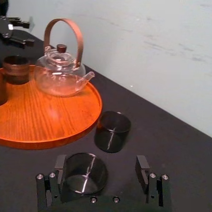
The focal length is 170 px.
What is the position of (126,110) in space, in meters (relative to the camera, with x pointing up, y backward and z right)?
(-0.013, -0.488, 0.055)

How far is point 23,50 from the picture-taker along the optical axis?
0.676 m

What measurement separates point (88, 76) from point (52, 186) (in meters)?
0.325

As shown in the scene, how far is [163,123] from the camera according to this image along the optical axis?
1.568 ft

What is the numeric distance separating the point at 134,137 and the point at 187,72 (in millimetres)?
230

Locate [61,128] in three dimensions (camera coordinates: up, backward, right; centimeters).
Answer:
(-4.9, -36.6, -9.6)

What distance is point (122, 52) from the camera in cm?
57.7

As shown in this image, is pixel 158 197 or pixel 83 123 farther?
pixel 83 123

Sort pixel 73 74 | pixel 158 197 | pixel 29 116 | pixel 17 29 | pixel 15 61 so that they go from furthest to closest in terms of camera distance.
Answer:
pixel 17 29, pixel 15 61, pixel 73 74, pixel 29 116, pixel 158 197

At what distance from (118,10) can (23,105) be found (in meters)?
0.401

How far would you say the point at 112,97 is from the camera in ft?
1.736

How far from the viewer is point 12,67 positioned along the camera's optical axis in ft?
1.408

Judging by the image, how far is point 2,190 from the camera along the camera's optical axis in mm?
241

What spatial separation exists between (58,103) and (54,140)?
145mm

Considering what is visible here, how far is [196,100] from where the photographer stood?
1.573ft

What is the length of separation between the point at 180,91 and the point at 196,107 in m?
0.059

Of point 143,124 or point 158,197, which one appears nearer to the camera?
point 158,197

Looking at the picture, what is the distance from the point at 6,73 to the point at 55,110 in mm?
173

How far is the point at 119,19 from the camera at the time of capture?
549 millimetres

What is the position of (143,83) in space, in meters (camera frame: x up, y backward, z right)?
(0.072, -0.564, 0.120)

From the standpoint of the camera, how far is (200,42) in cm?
43.1

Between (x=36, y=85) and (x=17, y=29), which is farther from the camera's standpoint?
(x=17, y=29)

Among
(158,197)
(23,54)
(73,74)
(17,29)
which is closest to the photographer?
(158,197)
